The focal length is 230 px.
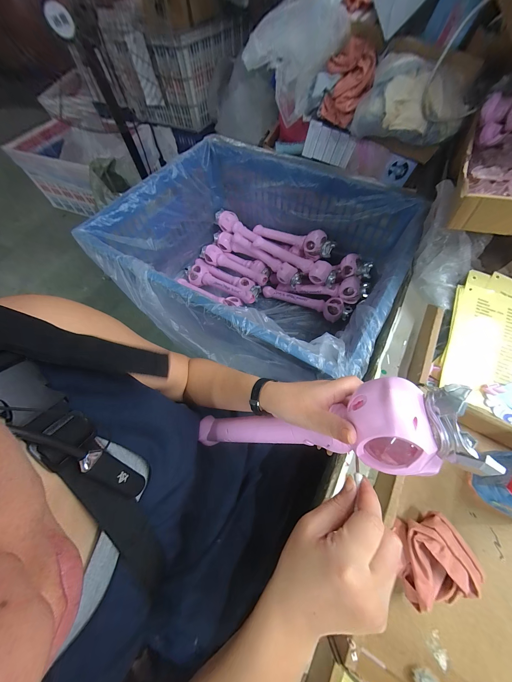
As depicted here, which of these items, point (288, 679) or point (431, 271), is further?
point (431, 271)

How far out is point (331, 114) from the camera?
61.9 cm

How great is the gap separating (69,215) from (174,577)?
2387 mm

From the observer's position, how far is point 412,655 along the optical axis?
268 mm

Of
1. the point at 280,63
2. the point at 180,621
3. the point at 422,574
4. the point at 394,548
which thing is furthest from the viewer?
the point at 280,63

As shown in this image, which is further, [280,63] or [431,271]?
[280,63]

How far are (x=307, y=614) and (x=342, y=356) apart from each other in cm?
33.2

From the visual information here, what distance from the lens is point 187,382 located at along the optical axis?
361 mm

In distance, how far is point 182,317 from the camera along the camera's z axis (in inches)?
20.99

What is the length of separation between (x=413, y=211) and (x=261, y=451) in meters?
0.773

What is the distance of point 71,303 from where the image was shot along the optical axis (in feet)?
0.708

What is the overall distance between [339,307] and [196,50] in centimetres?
153.0

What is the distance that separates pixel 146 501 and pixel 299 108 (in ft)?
3.136

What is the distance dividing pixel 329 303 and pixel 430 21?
67.5 cm

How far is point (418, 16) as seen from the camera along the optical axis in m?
0.473

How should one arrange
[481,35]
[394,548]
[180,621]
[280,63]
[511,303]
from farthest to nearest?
[280,63] > [481,35] > [511,303] > [180,621] > [394,548]

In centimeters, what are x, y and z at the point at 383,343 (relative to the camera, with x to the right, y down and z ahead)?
(26.0, 0.6, 46.2)

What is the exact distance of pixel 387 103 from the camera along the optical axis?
1.720 feet

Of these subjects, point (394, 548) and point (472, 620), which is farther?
point (472, 620)

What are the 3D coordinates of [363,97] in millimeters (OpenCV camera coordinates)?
(267, -605, 562)

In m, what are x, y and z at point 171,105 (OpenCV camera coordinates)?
(-0.489, -1.361, 1.309)

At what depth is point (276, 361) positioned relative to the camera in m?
0.514

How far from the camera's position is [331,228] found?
0.817 m
